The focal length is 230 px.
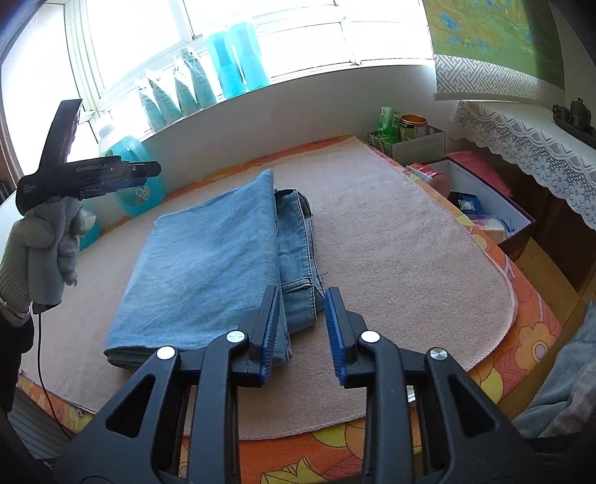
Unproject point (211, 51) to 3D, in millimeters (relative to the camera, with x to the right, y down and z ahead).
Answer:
(-247, -537, 471)

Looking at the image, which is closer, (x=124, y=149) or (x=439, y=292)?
(x=439, y=292)

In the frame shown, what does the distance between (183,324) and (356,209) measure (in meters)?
0.260

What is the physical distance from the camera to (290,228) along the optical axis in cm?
26.9

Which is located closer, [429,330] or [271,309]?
[271,309]

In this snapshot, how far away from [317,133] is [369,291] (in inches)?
19.19

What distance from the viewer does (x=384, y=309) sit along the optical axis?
7.74 inches

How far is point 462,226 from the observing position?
0.237 m

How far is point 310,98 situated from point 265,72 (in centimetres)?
16.1

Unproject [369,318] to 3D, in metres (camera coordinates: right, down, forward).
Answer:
(0.064, 0.073, 0.194)

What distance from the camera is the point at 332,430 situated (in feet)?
0.426

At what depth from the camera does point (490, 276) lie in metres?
0.178

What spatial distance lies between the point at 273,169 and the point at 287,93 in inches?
8.27

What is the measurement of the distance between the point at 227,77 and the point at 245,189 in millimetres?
467

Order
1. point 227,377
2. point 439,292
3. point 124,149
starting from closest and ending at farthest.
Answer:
point 227,377
point 439,292
point 124,149

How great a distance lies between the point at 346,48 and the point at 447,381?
1522 mm

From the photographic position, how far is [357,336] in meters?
0.077

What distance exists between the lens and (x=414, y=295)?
0.197 metres

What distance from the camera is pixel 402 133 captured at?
507 millimetres

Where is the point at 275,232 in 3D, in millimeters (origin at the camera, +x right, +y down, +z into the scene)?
(-23, -6, 238)

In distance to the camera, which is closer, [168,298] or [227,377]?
[227,377]

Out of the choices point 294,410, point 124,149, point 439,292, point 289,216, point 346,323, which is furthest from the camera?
point 124,149

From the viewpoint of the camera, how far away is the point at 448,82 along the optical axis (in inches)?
18.17
